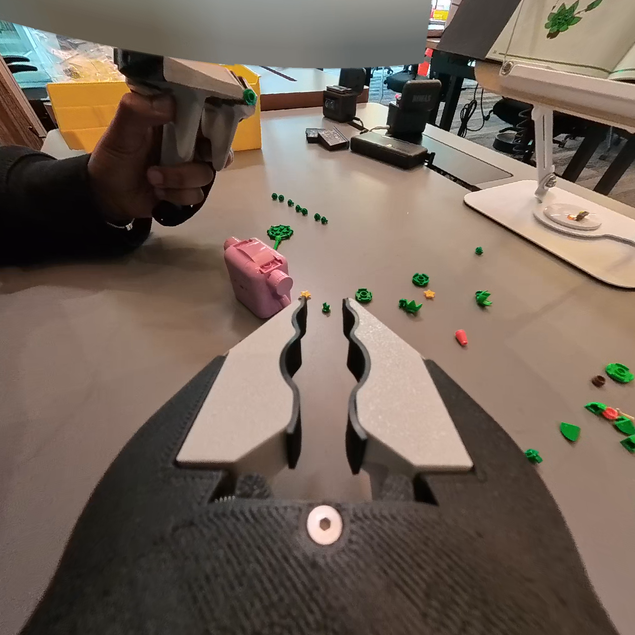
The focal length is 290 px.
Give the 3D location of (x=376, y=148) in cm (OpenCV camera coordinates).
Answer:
(10.3, -28.7, 49.7)

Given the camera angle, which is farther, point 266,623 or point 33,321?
point 33,321

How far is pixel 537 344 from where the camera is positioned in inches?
8.95

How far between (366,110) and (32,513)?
0.911 metres

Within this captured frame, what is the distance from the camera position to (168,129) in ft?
0.810

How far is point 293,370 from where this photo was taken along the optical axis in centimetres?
10.8

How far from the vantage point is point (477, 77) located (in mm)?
340

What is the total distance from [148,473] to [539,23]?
466mm

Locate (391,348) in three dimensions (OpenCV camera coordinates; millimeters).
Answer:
(26, 11, 98)

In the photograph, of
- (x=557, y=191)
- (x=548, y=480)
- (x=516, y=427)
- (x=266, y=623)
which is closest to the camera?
(x=266, y=623)

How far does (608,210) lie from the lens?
37.7 cm

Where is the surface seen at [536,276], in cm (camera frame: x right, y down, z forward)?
(22.4, -4.1, 28.8)

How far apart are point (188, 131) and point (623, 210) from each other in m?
0.542

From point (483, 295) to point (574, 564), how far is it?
23.7 centimetres

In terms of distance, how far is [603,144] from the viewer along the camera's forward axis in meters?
2.663

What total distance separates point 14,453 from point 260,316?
6.63 inches

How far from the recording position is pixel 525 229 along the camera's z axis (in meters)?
0.344

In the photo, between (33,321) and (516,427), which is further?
(33,321)

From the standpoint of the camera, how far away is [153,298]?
264 mm

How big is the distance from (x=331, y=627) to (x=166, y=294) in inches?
10.85

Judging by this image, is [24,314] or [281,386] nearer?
[281,386]

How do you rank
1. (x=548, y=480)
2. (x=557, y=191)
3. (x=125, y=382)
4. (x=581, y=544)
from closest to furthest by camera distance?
(x=581, y=544) → (x=548, y=480) → (x=125, y=382) → (x=557, y=191)

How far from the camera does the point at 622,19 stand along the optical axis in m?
0.233
